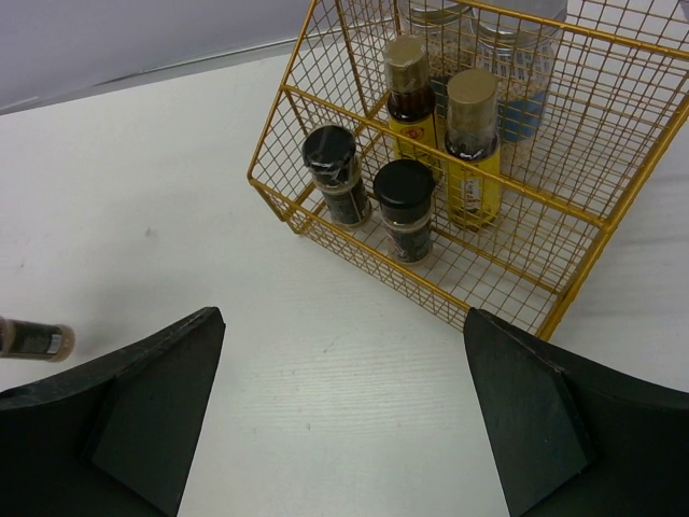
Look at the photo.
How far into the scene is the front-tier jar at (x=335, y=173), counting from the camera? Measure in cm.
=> Approx. 31.2 cm.
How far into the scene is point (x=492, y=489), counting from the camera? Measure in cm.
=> Approx. 32.2 cm.
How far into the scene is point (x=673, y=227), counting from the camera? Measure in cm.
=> Approx. 36.3 cm.
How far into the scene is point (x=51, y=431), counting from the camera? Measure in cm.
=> Approx. 6.4 cm.
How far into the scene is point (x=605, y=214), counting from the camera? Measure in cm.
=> Approx. 37.8 cm.
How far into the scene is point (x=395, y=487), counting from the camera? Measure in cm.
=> Approx. 33.9 cm.
